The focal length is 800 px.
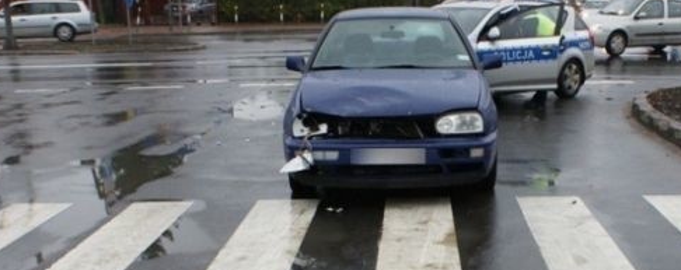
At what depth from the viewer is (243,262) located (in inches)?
197

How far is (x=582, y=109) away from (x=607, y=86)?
3201mm

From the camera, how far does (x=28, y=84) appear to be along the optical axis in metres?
16.3

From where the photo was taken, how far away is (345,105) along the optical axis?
6.00 m

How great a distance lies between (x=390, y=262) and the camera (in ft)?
16.1

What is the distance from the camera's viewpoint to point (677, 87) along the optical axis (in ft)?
39.8

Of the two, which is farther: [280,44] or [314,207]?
[280,44]

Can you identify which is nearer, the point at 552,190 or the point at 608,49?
the point at 552,190

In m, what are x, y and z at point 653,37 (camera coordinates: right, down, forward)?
(8.12, -2.55, 20.18)

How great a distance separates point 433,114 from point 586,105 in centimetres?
646

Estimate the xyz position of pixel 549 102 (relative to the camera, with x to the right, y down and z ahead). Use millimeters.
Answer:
(3173, -490, 11901)

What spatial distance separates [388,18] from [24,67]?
1510 cm

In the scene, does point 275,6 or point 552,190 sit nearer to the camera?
point 552,190

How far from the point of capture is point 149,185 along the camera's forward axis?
721 centimetres

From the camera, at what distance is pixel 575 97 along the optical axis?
41.0 ft

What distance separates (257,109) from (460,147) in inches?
249

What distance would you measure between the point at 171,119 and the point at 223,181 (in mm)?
4069

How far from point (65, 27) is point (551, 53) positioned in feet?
75.1

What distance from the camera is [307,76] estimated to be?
690 centimetres

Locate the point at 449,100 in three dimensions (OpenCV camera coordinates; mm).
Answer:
(828, -267, 6037)

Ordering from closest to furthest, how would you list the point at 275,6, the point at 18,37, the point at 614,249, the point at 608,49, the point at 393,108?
the point at 614,249 < the point at 393,108 < the point at 608,49 < the point at 18,37 < the point at 275,6

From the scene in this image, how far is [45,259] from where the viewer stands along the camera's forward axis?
522 centimetres

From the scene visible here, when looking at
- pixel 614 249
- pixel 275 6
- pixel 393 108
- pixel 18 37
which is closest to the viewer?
pixel 614 249
